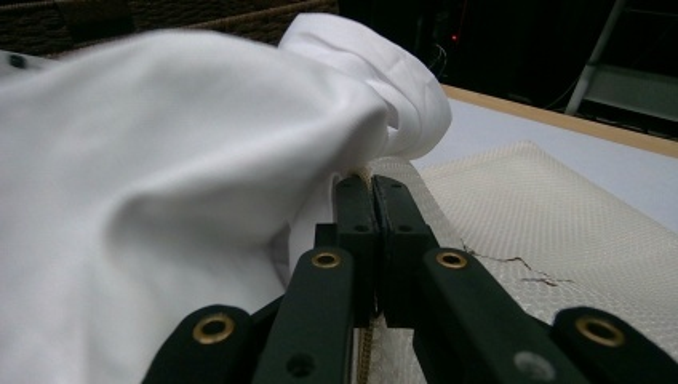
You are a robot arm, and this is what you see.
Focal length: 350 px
i need the depth for pixel (159, 114)
134 millimetres.
Figure out the depth difference between pixel (275, 37) and the closer pixel (422, 232)
287 millimetres.
Pixel (48, 29) or pixel (131, 125), farther from camera?
Pixel (48, 29).
How far is pixel (587, 199) from where the picture was taken?
279 millimetres.
Is distance camera to pixel (133, 266) smaller than 200 millimetres?
Yep.
